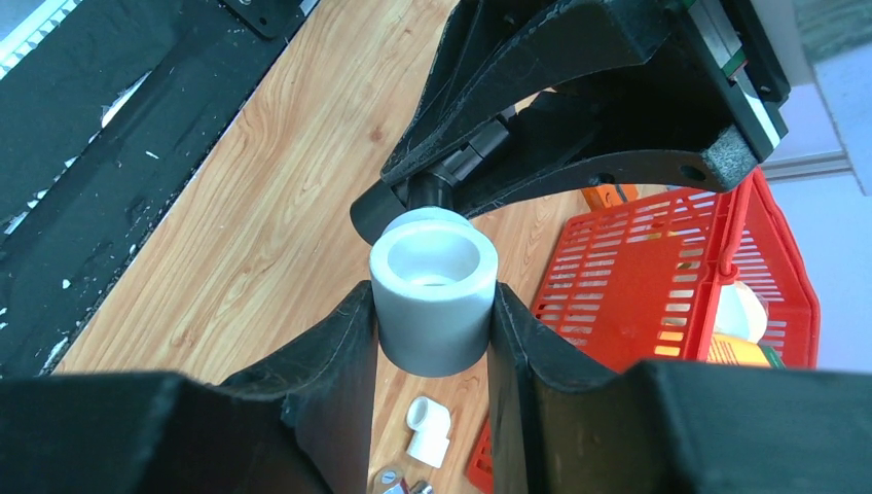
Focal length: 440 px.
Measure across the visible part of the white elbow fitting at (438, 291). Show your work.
True size ≈ 3.1 cm
Edges: (373, 291), (494, 291)
Size in the image = 494 - 373 = 121 px
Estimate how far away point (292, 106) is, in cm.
39.9
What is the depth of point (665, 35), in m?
0.101
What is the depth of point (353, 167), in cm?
43.5
